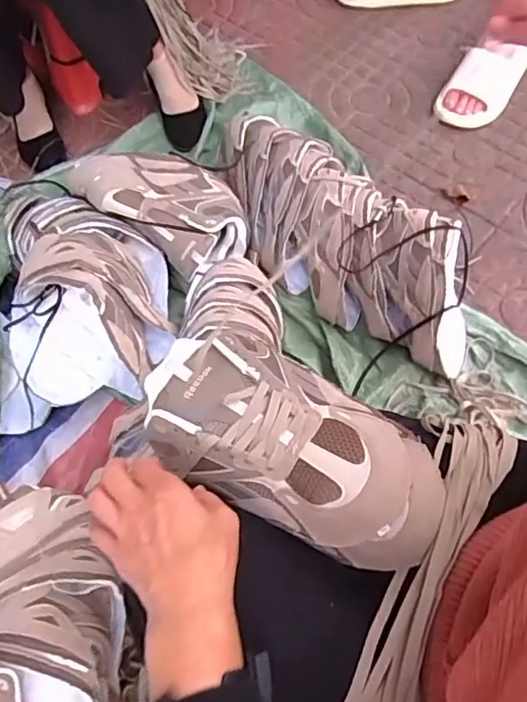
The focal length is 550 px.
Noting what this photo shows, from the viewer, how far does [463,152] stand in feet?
3.538

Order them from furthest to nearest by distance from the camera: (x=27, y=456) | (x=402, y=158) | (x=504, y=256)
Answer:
(x=402, y=158) > (x=504, y=256) > (x=27, y=456)

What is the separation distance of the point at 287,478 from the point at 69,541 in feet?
1.167

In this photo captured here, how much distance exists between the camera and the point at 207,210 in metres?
0.863

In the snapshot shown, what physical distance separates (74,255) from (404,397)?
515mm

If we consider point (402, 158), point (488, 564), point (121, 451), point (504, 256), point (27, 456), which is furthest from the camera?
point (402, 158)

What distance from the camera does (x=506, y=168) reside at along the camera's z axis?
1058 mm

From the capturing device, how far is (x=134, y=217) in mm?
857

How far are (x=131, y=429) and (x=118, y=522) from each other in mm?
345

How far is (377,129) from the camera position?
1.120 m

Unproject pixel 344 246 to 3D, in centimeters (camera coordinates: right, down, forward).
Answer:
(12.1, -15.7, 83.1)

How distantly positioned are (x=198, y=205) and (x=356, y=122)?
456 mm

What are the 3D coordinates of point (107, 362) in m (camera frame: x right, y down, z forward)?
(-0.233, 0.018, 0.827)

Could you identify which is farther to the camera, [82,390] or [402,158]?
[402,158]

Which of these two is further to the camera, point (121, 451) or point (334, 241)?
point (334, 241)

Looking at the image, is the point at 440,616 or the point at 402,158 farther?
the point at 402,158

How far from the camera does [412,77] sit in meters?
1.164

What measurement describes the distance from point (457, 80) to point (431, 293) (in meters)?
0.545

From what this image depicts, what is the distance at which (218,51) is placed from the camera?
1.177 m

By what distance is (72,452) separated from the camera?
33.68 inches

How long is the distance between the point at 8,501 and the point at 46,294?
0.285 metres

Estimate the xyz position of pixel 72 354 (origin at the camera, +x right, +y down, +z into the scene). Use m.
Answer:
(-0.279, 0.005, 0.807)

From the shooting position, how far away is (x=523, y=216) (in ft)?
3.324
